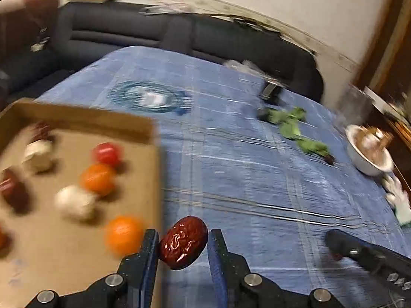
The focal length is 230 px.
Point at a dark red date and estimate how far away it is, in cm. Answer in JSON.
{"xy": [183, 247], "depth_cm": 10.9}
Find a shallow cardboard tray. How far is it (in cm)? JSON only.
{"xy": [95, 111], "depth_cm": 26.6}
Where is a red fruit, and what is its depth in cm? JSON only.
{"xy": [106, 153], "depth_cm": 23.6}
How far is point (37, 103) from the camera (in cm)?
24.5
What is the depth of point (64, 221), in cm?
19.0
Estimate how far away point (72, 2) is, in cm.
109.9
